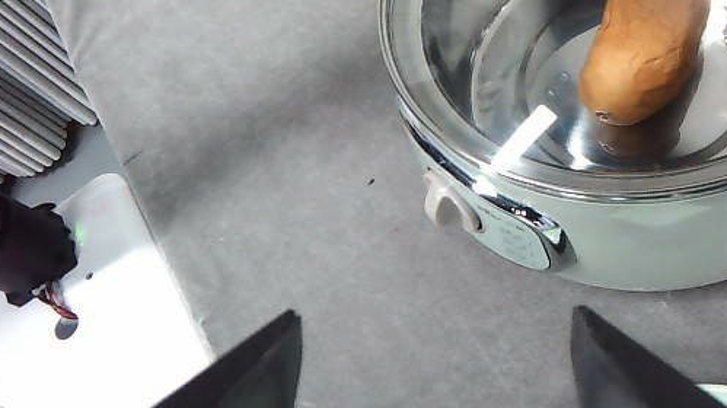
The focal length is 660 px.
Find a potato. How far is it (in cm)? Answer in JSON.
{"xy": [640, 66], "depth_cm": 32.3}
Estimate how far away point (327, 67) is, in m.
0.51
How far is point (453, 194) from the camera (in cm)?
31.3
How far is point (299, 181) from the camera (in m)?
0.47
